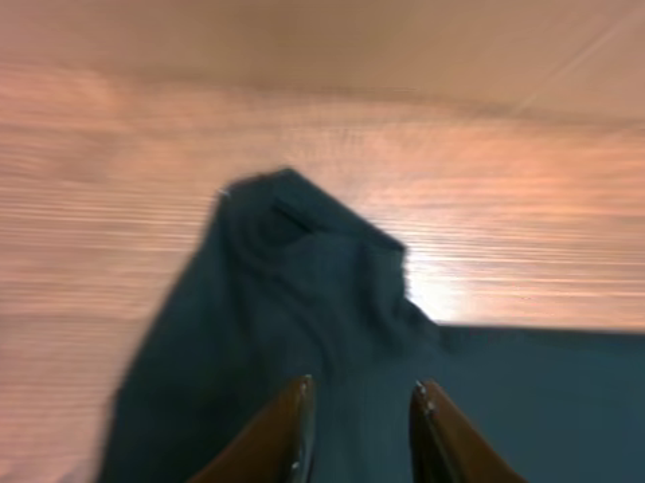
Of the point at 153,235 and the point at 454,425, which one is farther from the camera?
Answer:
point at 153,235
Tell me the distance from the viewpoint to the point at 125,342. In cm, please. Just the number.
Answer:
29.6
Range to the point at 508,109? In cm, please. Just the number.
Answer:
32.7
What is the Euclidean distance between the point at 508,109 and the point at 153,235? In cm, please. Just the number.
Answer:
27.8
How far is the point at 257,183 from me, looking through this camera? In cm, please. Just the number.
Answer:
32.1
Less than 60 cm between the lens and the point at 638,168? Return a boolean.
Answer:
True
Let me know the depth of the point at 73,340. In cm, please. Just the number.
Answer:
29.6
